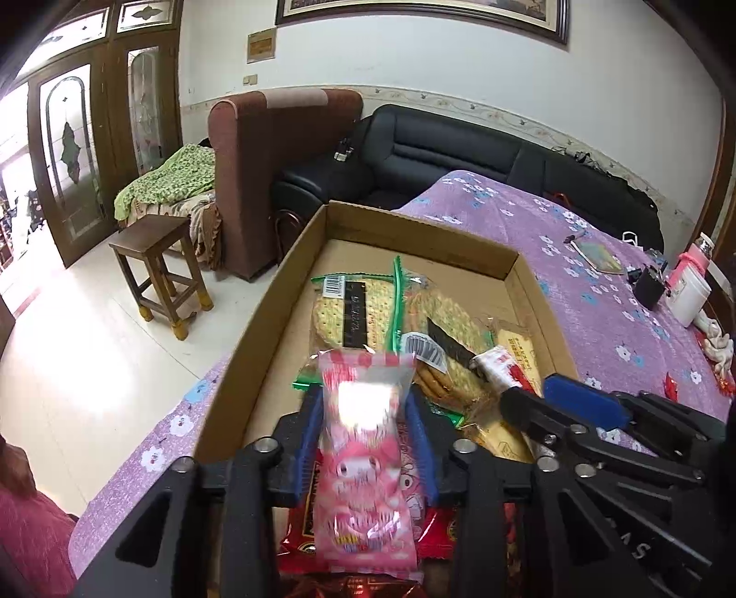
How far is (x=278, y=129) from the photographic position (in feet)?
3.184

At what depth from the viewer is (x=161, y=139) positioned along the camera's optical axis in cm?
186.3

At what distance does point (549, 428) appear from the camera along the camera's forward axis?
3.55 inches

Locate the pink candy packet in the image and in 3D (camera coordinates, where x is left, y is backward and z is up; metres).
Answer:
[366, 465], at (-0.001, -0.096, -0.056)

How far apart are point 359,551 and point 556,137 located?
1.806 metres

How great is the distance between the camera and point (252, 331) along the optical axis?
144mm

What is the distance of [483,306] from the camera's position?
23.5 centimetres

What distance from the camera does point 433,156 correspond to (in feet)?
4.058

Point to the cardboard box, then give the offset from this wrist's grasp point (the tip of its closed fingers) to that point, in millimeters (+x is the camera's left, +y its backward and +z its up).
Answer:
(416, 238), offset (-51, -131, 110)

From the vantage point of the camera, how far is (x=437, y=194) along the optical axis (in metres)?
0.422

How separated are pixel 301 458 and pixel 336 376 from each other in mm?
46

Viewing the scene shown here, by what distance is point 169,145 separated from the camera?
198.8 cm

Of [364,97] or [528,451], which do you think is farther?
[364,97]

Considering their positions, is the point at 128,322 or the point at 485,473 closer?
the point at 485,473

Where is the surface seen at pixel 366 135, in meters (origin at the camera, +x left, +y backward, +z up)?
(-0.014, -1.317, 0.992)

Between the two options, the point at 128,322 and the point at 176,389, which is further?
the point at 128,322

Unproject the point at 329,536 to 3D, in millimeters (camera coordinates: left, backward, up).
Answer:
(13, -81, -81)

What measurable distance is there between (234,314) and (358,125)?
4.052 ft

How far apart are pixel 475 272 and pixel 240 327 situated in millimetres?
1143
